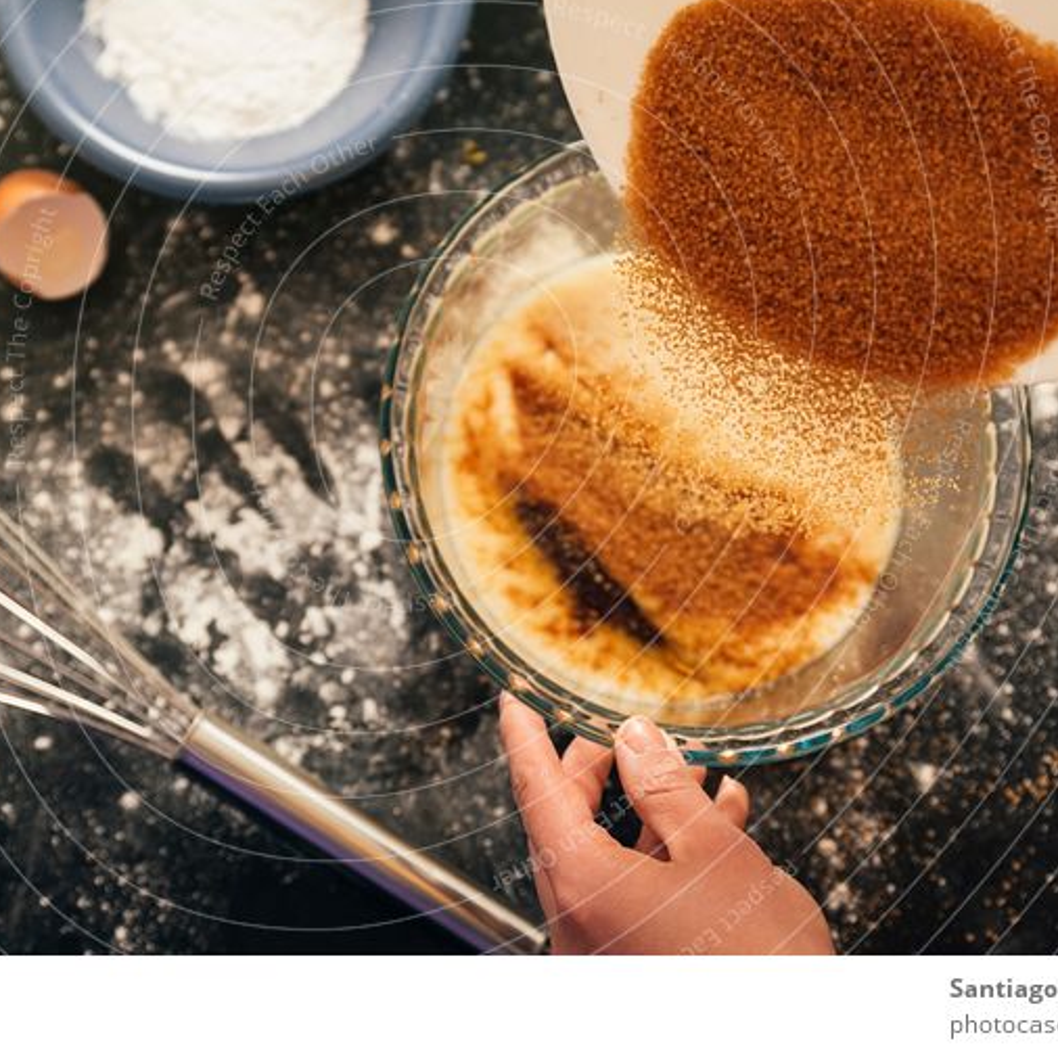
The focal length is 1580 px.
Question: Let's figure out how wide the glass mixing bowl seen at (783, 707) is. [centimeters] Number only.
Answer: 18.8

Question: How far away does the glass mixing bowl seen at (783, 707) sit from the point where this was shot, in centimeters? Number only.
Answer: 46.6

